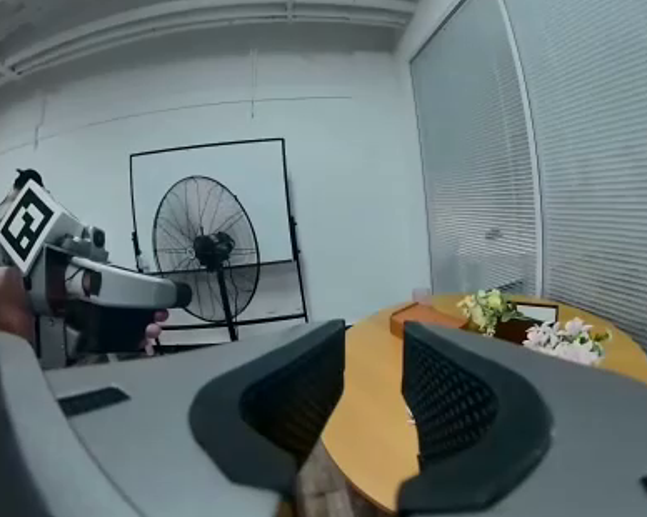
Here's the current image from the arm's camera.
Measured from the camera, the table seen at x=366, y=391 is 0.68 metres away.
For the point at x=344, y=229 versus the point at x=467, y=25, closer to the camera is the point at x=467, y=25.
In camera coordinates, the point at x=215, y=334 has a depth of 2.32 metres.
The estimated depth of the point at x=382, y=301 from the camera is 2.33 metres.
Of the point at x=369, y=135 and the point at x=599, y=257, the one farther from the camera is the point at x=369, y=135.
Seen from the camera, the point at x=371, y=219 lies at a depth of 2.18 metres.
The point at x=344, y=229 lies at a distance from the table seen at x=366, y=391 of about 1.63 metres.
